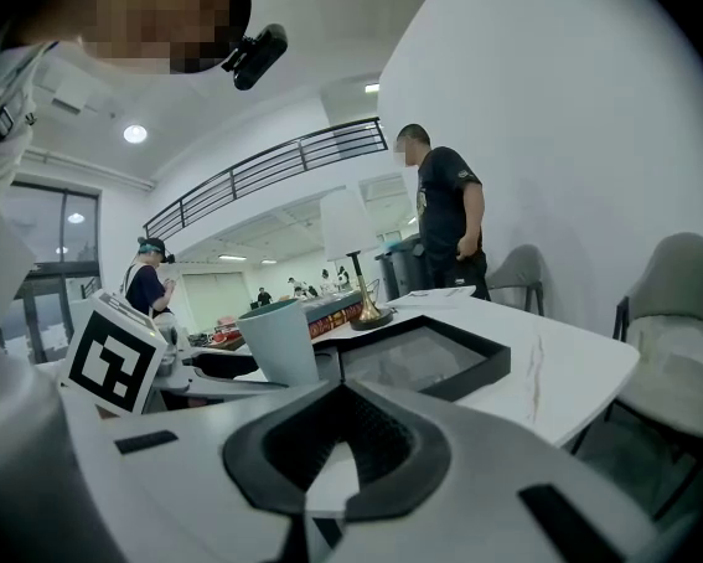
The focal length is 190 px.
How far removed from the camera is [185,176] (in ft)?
10.68

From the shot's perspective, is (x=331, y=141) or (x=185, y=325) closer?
(x=331, y=141)

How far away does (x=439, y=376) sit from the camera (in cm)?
21.3

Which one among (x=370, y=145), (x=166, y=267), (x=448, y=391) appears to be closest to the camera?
(x=448, y=391)

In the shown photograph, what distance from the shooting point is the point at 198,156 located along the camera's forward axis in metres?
3.21

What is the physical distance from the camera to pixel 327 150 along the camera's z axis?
309.0 centimetres

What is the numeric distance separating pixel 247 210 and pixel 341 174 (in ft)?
5.96

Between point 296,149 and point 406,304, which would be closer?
point 406,304

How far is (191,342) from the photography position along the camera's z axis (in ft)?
3.75

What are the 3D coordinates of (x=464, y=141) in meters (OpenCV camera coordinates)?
(0.951, -1.172, 1.261)

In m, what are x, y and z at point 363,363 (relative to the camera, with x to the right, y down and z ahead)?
(0.022, 0.140, 0.302)

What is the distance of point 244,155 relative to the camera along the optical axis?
10.378 ft

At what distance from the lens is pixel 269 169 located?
3.13 metres

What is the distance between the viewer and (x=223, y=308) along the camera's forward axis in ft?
19.11

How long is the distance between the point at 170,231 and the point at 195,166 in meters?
1.65

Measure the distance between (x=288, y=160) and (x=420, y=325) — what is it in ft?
12.55

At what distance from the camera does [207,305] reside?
5.17 metres

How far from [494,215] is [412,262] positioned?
0.75m

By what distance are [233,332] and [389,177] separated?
129.15 inches

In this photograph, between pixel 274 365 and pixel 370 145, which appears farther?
pixel 370 145

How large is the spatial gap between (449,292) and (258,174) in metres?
3.93

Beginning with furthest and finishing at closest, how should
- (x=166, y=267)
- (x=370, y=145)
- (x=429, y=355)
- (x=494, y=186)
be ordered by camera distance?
(x=166, y=267), (x=370, y=145), (x=494, y=186), (x=429, y=355)

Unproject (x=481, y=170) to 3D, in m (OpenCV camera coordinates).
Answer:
(1.022, -0.876, 1.212)
